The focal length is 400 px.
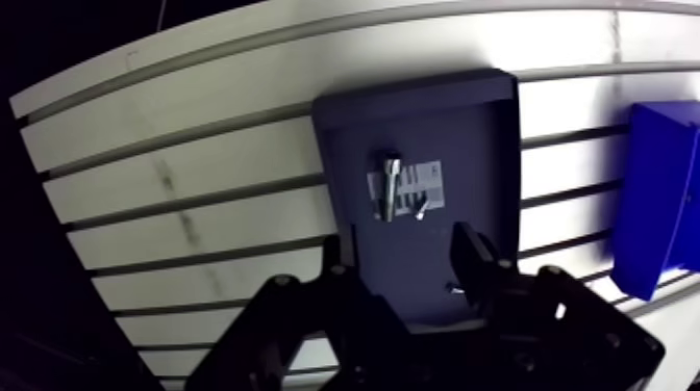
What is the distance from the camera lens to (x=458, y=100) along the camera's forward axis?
0.219 metres

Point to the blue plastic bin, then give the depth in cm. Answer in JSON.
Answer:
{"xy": [646, 229], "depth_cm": 24.7}

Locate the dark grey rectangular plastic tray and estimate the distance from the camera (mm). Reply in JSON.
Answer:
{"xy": [491, 136], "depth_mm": 254}

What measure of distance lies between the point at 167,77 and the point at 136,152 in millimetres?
65

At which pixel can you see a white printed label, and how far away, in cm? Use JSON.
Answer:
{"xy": [426, 181], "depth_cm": 26.8}

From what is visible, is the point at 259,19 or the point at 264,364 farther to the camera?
the point at 259,19

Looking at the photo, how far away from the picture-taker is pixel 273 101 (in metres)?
0.249

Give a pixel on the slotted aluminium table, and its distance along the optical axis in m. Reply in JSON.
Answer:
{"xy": [208, 177], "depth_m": 0.273}

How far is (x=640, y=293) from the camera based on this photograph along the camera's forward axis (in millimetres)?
256

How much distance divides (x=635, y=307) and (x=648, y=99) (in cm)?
24.8

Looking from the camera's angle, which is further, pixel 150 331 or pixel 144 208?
pixel 150 331

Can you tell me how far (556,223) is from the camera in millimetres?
294

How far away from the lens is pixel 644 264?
0.251 meters

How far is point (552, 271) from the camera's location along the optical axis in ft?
0.412

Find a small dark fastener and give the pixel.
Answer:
(452, 288)

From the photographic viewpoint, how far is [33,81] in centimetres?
24.6

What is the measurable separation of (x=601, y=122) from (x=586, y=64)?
46mm

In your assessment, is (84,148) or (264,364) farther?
(84,148)

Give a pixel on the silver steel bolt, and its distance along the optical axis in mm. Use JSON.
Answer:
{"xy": [389, 187], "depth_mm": 259}

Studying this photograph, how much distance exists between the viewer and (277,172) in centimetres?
27.1

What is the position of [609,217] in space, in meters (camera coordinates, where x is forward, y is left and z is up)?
(0.293, -0.243, -0.016)

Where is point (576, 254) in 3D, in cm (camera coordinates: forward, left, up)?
(31.0, -21.7, -4.9)

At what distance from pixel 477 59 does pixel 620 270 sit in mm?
230
